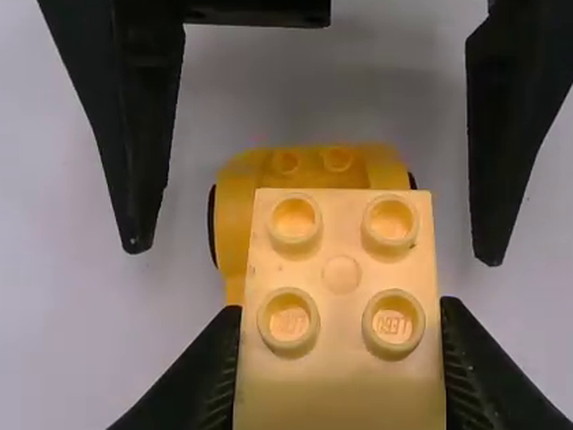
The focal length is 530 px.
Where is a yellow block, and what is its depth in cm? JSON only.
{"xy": [340, 382], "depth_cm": 8.3}
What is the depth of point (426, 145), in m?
0.195
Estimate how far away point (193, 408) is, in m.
0.060
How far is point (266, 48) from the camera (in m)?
0.219
